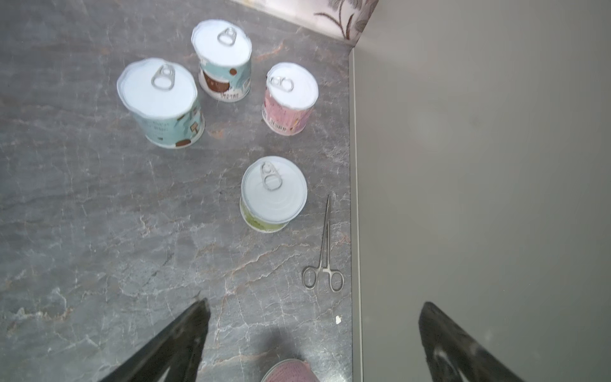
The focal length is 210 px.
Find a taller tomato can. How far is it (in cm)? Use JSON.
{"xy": [221, 43], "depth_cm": 28.2}
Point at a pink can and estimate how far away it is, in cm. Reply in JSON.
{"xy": [291, 90], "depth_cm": 29.7}
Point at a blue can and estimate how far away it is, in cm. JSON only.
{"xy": [155, 84], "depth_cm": 23.6}
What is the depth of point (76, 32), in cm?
28.5
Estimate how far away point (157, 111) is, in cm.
22.7
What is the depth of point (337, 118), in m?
0.389
